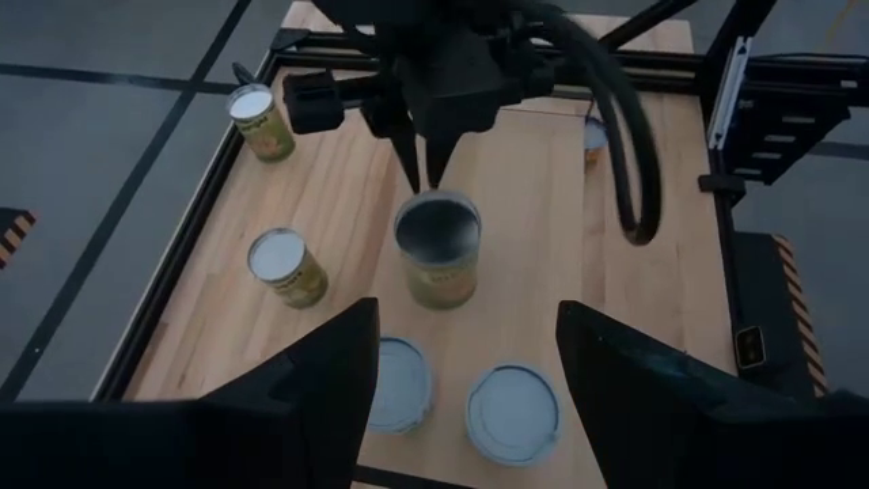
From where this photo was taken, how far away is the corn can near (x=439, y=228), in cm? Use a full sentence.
The corn can near (x=439, y=228) is at a depth of 34.1 cm.
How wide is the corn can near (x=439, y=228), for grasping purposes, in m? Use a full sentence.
A gripper closing on the corn can near (x=439, y=228) needs an opening of about 0.059 m.
